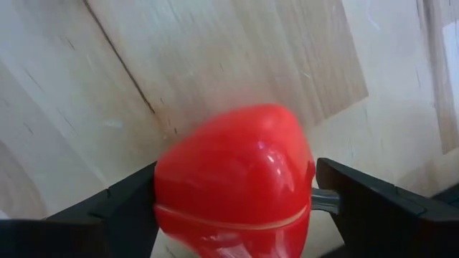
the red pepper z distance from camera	7.2 centimeters
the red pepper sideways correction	Left: 0.9 centimeters
